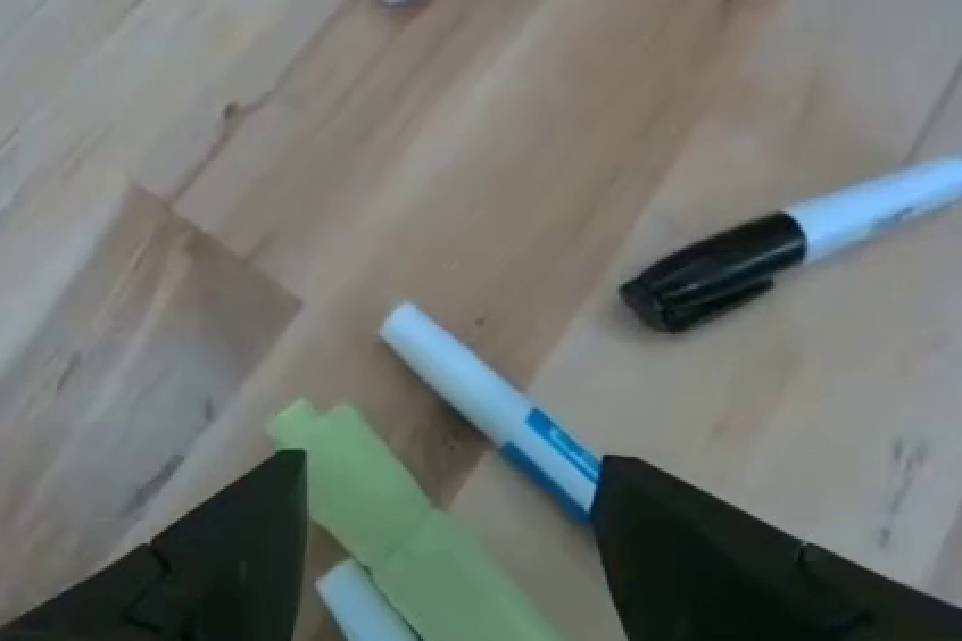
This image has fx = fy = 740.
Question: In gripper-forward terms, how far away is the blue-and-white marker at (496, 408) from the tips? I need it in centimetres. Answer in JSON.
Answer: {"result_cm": 2.4}

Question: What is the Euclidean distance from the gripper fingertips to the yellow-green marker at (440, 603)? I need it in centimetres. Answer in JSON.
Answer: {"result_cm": 2.5}

